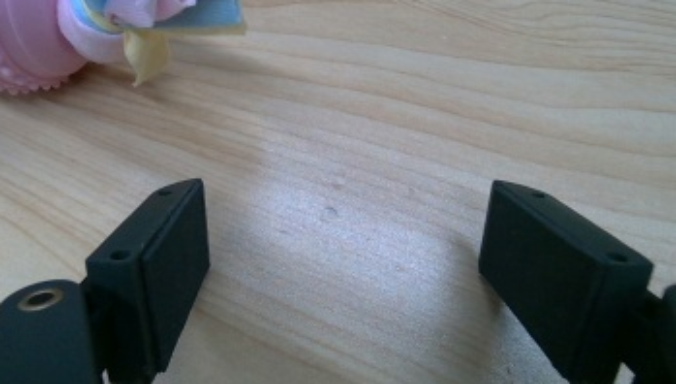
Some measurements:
Input: What's the z-distance of the spot at pixel <647, 156> from the camera? Roughly is fine.
Output: About 0.12 m.
Input: How far does the camera sit from the spot at pixel <163, 86>? Roughly is fine.
Output: About 0.13 m.
Input: Say the depth of the spot at pixel <415, 130>. Roughly is fine.
Output: About 0.12 m.
Input: Give me the depth of the spot at pixel <589, 256>. Roughly is fine.
Output: About 0.06 m.
Input: Can you tell how far the spot at pixel <336, 150> is from the camera? Roughly is fine.
Output: About 0.12 m.
Input: depth of the spot at pixel <438, 328>
Roughly is fine.
Output: About 0.10 m.
